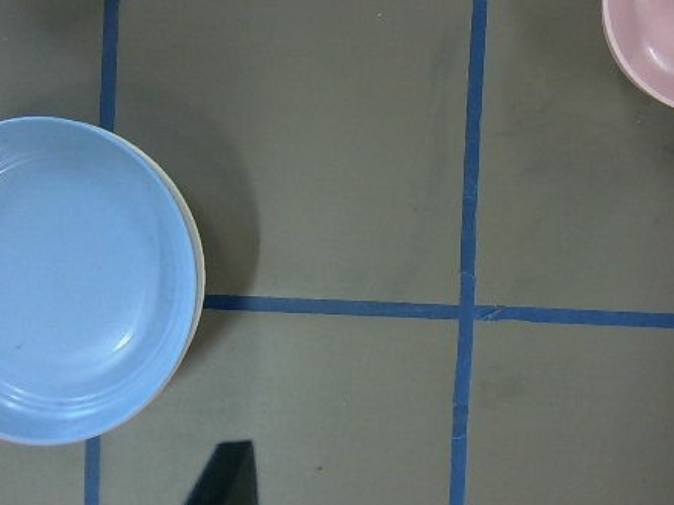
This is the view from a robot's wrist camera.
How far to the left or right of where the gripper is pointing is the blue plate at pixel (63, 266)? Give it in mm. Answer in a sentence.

Laterally, the blue plate at pixel (63, 266) lies away from the gripper tips by 245 millimeters left.

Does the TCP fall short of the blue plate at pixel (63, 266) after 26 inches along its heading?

No

